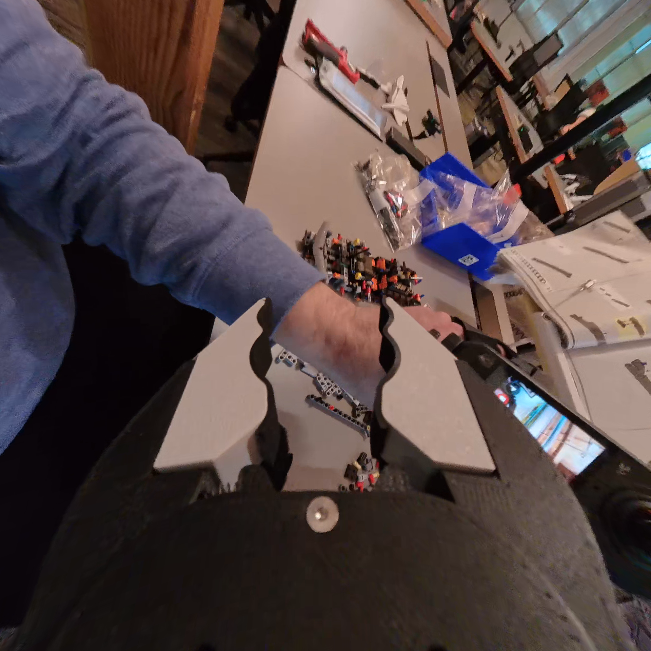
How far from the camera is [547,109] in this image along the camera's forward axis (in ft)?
12.963

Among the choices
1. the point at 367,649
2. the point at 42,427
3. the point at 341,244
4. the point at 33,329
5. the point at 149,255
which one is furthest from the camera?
the point at 341,244

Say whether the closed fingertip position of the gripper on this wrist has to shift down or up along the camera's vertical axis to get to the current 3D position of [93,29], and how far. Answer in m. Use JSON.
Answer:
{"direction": "up", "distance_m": 0.486}

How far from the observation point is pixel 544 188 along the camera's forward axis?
75.56 inches

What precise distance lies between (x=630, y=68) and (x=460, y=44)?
2898mm

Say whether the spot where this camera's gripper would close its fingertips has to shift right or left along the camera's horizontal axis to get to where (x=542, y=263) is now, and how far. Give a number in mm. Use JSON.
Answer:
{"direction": "right", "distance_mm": 374}

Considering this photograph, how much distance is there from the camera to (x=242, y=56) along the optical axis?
1546mm

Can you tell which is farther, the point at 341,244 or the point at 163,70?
the point at 163,70

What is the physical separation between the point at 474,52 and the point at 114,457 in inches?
249.95

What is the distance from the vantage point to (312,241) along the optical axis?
41.8 centimetres

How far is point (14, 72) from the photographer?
165mm

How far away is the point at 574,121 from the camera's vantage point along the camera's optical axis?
3.777 metres

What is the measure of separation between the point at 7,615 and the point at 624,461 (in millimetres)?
527

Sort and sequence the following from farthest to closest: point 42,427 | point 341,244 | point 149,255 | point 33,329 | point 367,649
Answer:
1. point 341,244
2. point 42,427
3. point 33,329
4. point 149,255
5. point 367,649

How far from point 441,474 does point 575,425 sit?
3.78 inches

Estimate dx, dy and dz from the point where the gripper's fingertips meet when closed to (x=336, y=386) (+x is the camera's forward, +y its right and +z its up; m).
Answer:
(0.225, 0.014, -0.099)

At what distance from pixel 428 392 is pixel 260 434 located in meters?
0.048

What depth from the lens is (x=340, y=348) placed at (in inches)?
7.93

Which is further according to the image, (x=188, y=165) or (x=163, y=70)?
(x=163, y=70)

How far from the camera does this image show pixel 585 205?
2.632 ft

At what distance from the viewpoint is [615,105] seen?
0.795 meters

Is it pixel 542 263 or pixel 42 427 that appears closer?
pixel 42 427

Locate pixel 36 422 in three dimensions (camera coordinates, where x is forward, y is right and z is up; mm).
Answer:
(269, -285, -96)

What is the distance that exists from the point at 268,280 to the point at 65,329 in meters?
0.244

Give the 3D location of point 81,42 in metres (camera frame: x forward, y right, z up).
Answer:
(1.034, -0.922, 1.073)

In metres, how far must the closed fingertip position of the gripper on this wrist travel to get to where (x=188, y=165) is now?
0.170

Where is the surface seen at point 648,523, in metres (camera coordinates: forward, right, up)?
(0.098, 0.116, -0.071)
